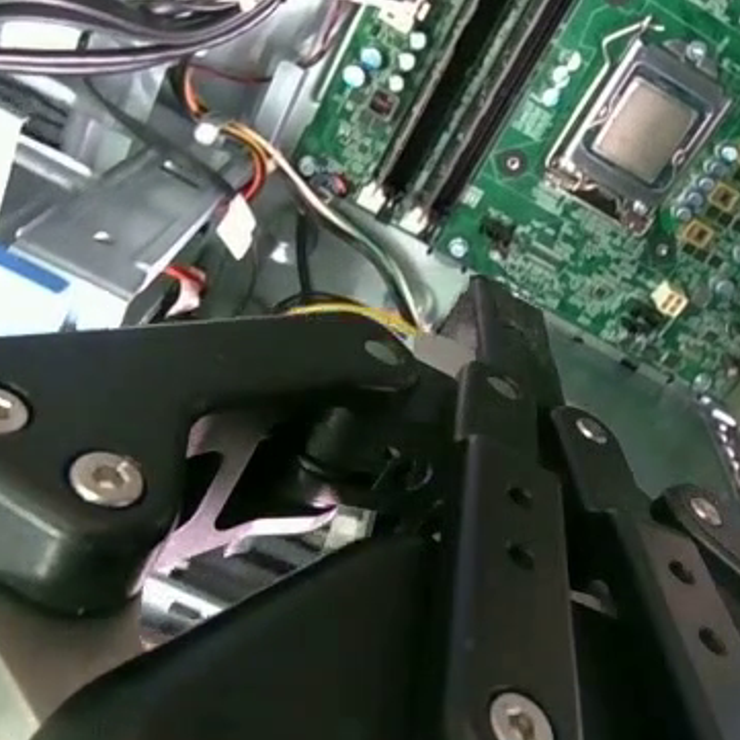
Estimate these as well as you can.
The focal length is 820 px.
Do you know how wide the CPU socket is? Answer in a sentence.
The span of the CPU socket from edge to edge is 48 mm.
